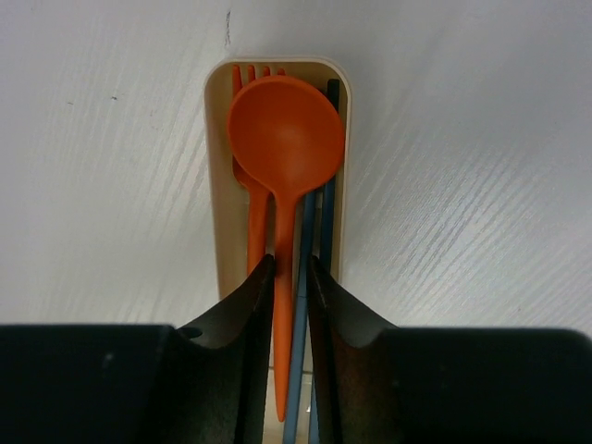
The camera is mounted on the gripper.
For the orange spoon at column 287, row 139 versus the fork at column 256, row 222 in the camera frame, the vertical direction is up.
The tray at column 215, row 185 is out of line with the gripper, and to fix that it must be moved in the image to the right.
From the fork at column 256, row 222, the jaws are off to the right as seen in the photo.
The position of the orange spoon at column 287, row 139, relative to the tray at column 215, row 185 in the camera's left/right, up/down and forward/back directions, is 29 mm right, 14 mm up and 19 mm back.
